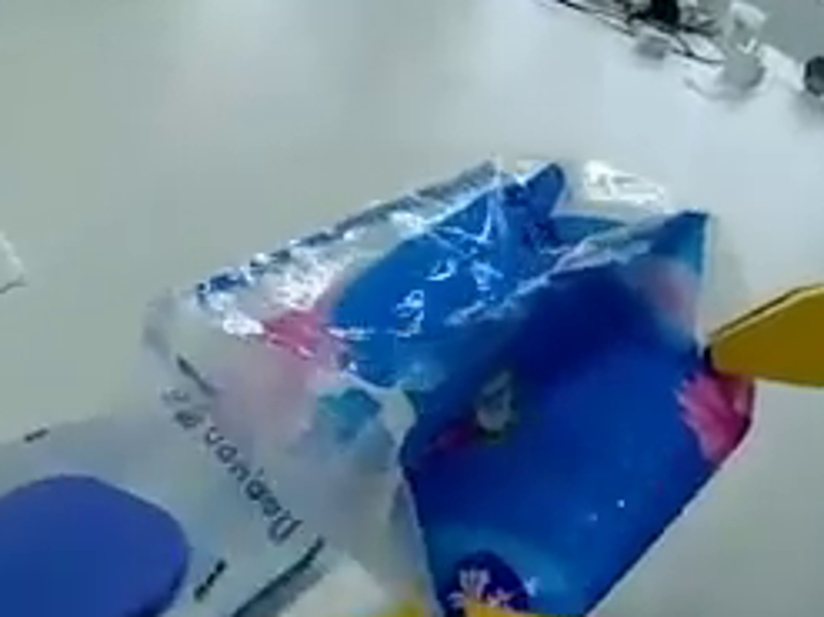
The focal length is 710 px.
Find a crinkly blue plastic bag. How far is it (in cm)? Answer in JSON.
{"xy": [465, 371], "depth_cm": 13.4}
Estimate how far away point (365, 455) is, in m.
0.12
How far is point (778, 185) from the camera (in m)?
0.72
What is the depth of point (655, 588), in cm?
28.9
